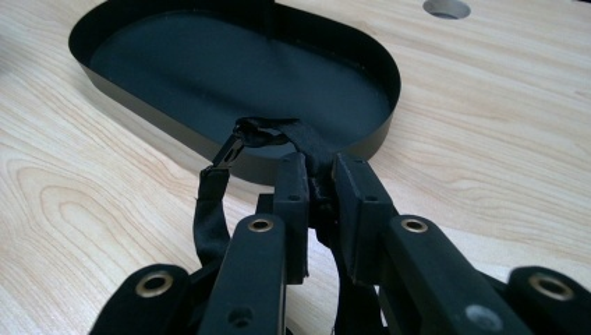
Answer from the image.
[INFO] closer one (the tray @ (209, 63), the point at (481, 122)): The point at (481, 122)
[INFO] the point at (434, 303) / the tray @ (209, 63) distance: 272 millimeters
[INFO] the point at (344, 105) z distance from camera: 237 millimeters
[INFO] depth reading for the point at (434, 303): 50 millimeters
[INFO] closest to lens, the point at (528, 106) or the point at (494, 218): The point at (494, 218)
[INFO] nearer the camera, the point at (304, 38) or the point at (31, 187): The point at (31, 187)
